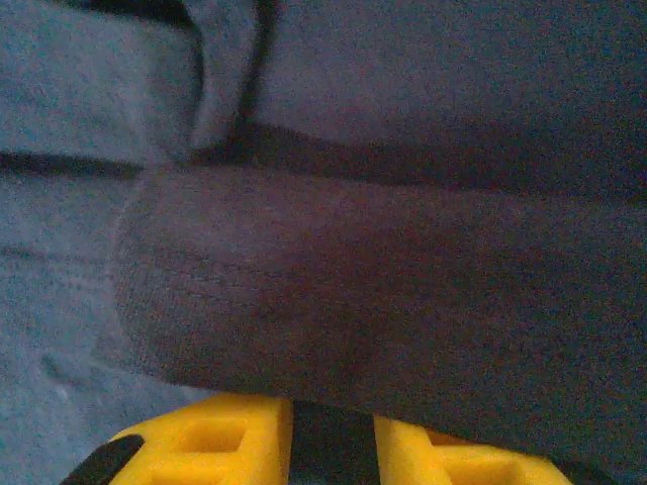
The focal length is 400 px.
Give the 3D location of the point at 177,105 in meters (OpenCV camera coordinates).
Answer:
(-0.035, -0.033, 0.094)

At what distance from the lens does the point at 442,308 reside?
7.7 cm

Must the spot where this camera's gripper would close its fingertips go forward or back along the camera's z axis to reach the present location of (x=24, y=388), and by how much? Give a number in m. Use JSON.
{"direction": "forward", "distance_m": 0.022}

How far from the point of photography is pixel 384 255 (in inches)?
3.21

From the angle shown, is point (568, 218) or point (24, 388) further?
point (24, 388)

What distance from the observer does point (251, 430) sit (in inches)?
2.57

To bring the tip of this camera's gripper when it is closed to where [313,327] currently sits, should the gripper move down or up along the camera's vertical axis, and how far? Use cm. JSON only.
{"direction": "up", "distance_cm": 1.8}

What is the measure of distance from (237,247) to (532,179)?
67 millimetres

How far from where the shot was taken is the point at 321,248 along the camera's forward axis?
82mm

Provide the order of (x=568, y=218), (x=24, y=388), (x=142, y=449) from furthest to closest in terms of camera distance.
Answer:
(x=24, y=388) > (x=568, y=218) > (x=142, y=449)

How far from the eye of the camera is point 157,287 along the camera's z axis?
0.082m

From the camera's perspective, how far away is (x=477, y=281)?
79 millimetres

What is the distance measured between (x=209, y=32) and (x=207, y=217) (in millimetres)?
43

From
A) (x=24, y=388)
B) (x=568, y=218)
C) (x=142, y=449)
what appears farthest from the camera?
(x=24, y=388)

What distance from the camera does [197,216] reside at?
8.6 cm

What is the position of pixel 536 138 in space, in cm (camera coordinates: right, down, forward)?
(4.8, -2.4, 8.9)

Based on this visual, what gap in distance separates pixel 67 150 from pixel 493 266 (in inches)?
4.24

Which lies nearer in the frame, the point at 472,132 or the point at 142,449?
the point at 142,449

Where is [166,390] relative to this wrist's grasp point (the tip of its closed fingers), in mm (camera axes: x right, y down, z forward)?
(-45, 5, 15)

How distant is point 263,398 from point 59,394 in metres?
0.076

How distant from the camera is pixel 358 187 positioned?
0.291 feet

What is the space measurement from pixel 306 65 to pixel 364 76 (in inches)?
0.55

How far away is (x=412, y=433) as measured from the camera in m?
0.064

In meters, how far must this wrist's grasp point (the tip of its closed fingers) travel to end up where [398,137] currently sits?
0.062

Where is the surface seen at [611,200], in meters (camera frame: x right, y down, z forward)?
(0.063, -0.010, 0.087)

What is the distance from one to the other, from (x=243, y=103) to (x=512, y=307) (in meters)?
0.074

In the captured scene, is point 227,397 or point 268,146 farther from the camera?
point 268,146
